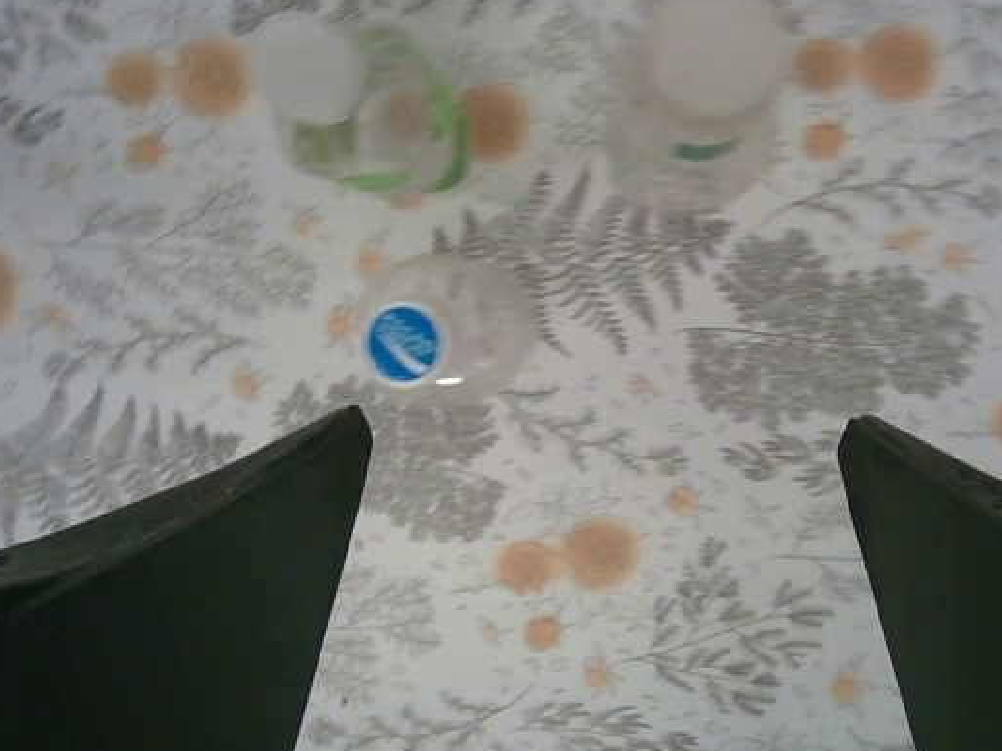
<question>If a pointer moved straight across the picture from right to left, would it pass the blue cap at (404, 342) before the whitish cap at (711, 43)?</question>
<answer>No</answer>
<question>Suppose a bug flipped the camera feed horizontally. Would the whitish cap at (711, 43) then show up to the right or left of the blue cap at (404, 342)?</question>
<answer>Left</answer>
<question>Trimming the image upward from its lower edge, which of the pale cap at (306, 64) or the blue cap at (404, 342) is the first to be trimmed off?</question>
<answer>The blue cap</answer>
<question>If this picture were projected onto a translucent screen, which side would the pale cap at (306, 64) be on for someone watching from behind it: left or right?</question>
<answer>Right</answer>
